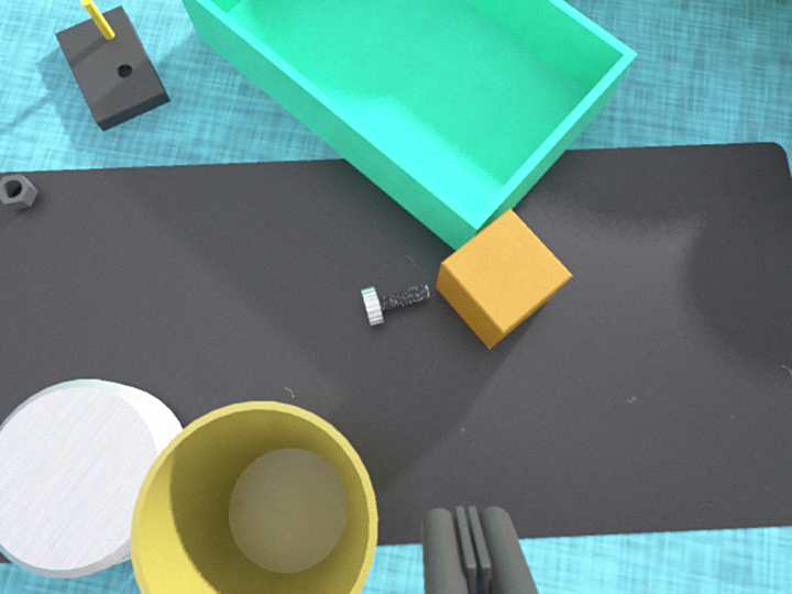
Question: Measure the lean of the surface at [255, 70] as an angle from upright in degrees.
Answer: 0 degrees

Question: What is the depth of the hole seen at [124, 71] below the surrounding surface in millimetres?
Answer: 5mm

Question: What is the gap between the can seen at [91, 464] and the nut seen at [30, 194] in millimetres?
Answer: 110mm

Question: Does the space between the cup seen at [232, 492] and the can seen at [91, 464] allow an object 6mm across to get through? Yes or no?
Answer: yes

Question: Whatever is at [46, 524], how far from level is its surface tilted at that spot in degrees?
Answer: 0 degrees

